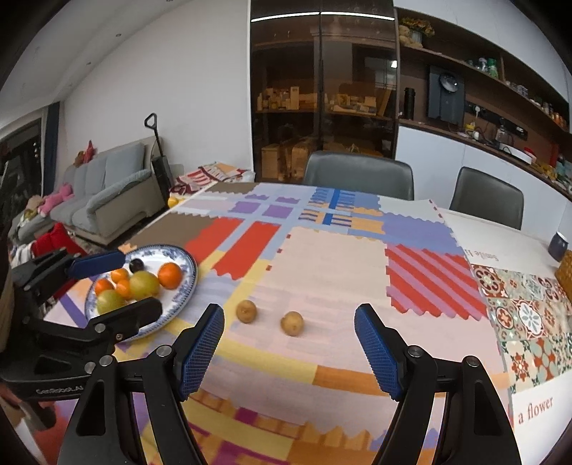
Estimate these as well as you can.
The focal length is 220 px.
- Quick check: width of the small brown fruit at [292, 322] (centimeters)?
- 2.7 centimeters.
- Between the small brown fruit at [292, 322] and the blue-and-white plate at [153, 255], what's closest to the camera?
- The small brown fruit.
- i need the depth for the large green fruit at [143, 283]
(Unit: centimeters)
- 24.9 centimeters.
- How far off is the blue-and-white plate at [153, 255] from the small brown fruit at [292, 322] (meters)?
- 0.292 meters.
